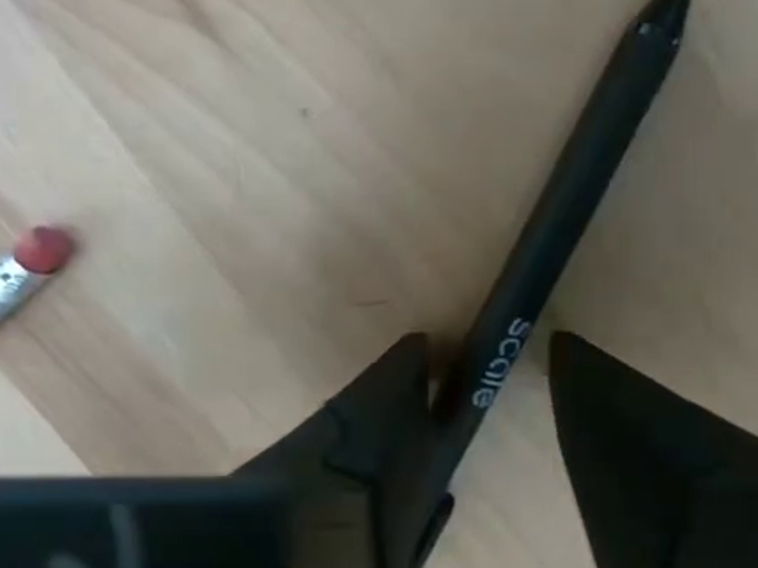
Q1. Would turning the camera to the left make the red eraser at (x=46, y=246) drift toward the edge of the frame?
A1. no

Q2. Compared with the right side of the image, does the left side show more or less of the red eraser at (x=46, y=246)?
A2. more

